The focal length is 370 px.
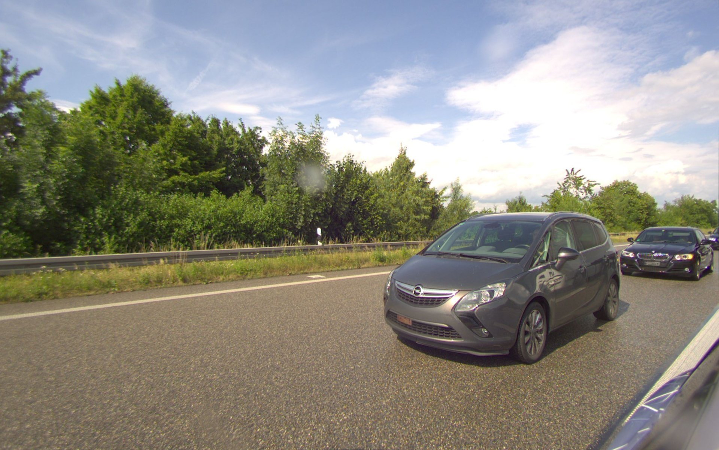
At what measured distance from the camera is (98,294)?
7701 mm

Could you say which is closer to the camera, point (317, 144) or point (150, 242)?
point (150, 242)

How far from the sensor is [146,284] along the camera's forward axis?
28.3 ft

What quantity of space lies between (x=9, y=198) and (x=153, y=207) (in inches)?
143

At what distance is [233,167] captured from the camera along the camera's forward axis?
867 inches

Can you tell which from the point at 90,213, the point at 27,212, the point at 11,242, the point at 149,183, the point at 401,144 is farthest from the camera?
the point at 401,144

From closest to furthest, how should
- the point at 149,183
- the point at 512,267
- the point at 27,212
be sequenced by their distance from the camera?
the point at 512,267 → the point at 27,212 → the point at 149,183

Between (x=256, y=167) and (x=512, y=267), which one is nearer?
(x=512, y=267)

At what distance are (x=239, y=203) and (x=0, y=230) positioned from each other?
21.8 ft

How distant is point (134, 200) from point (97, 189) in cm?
109

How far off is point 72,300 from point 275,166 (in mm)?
9300

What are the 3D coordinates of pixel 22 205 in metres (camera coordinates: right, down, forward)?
(-8.84, -0.39, 9.88)

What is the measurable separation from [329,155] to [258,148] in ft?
28.7

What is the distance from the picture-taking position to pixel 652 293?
7869 mm

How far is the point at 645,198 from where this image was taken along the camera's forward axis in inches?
2083

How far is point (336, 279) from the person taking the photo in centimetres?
968

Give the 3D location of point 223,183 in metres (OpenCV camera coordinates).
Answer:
(-6.75, -1.84, 19.11)

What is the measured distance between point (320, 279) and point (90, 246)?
22.4 feet

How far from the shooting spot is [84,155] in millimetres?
11812

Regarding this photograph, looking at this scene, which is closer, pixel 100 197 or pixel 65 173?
pixel 65 173

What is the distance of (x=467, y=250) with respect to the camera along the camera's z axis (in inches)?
197

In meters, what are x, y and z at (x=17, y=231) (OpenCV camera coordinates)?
(-9.07, 0.28, 9.99)

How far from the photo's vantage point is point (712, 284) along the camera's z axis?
9011mm
